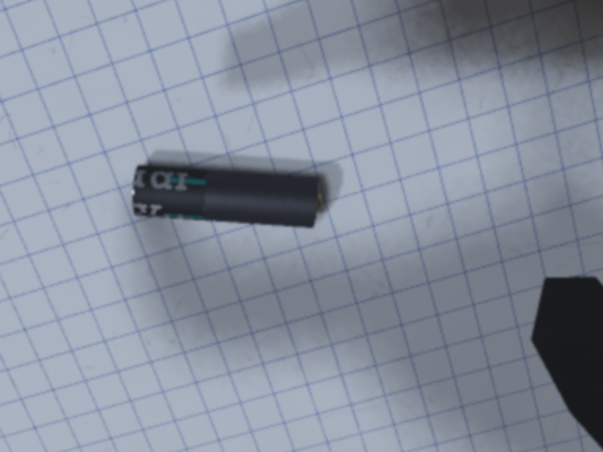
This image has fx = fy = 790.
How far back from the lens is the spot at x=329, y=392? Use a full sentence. The camera sees the spot at x=329, y=392 at a depth of 24.6 cm.
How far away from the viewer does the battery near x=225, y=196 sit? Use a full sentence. The camera sees the battery near x=225, y=196 at a depth of 21.0 cm.
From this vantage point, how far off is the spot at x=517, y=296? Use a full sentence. As far as I can tell, the spot at x=517, y=296 is 23.8 cm from the camera.
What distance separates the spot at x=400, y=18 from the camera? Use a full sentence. The distance between the lens and the spot at x=400, y=18 is 21.2 cm.
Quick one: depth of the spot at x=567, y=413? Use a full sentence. The distance between the lens and the spot at x=567, y=413 is 25.1 cm.
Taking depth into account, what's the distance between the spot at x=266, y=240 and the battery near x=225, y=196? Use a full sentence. The real-world distance between the spot at x=266, y=240 and the battery near x=225, y=196 is approximately 2.5 cm.
